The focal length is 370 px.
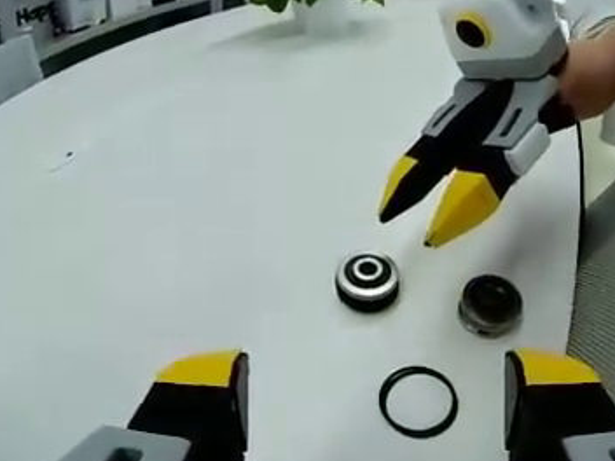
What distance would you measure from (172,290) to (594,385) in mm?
266

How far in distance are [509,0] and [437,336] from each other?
21.5 cm

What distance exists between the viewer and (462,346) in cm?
21.3

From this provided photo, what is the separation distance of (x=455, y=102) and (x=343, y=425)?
227mm

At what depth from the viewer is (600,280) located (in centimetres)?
23.7

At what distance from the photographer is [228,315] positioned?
0.820ft

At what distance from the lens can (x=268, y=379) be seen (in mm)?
213

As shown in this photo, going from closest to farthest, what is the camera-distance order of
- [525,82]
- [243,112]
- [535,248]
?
[525,82] < [535,248] < [243,112]

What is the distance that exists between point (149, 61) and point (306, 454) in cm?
83.9

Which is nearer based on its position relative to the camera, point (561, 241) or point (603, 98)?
point (603, 98)

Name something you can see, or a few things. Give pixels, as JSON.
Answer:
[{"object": "ring", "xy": [416, 402]}]

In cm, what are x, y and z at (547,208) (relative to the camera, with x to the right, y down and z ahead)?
(22.4, -1.6, 29.6)

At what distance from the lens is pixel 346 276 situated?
0.242 meters

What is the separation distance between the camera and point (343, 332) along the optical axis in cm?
23.2

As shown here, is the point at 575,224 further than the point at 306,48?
No

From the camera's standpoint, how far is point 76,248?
0.308 m

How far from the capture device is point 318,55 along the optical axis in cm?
66.2

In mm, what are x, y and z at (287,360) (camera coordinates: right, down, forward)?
(-15, 81, 222)
